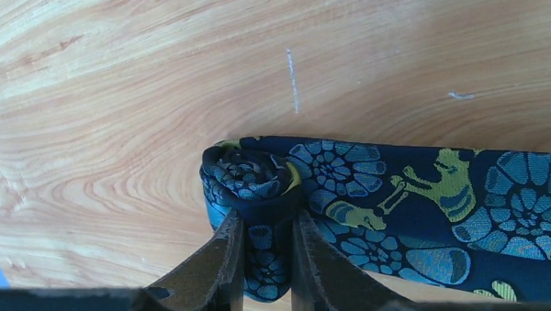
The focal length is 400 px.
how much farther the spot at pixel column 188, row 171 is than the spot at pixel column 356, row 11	6.8 centimetres
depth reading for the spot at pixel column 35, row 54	21.6 centimetres
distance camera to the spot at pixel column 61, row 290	3.5 centimetres
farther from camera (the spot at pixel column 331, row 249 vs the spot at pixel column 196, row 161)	the spot at pixel column 196, row 161
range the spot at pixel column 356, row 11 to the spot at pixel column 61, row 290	11.4 centimetres
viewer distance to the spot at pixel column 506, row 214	11.4 centimetres
